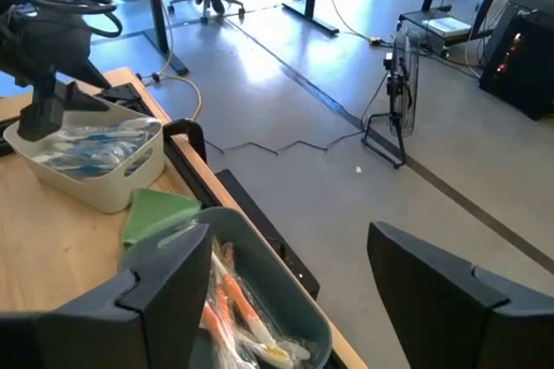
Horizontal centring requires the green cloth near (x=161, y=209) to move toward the right.
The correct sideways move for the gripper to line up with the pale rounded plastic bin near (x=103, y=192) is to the left.
